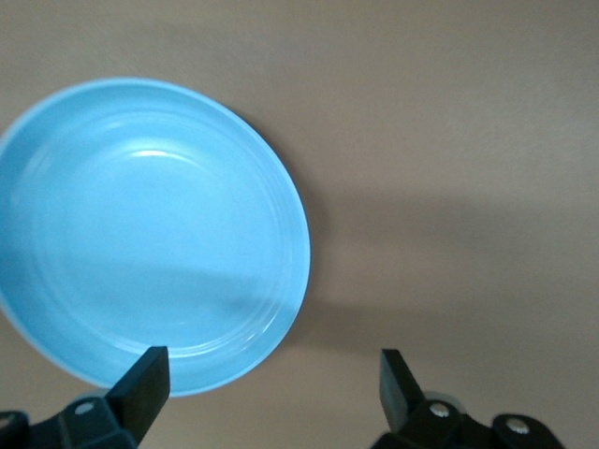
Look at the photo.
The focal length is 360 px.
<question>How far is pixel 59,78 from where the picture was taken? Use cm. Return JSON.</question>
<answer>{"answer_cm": 21.8}</answer>
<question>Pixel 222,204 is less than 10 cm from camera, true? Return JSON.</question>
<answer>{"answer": false}</answer>
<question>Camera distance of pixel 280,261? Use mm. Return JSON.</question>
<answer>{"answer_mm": 232}</answer>
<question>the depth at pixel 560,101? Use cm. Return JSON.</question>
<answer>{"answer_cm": 21.8}</answer>
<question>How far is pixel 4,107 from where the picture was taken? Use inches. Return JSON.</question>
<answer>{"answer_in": 8.8}</answer>
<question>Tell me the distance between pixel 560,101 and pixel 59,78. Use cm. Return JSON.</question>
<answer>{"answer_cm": 30.5}</answer>
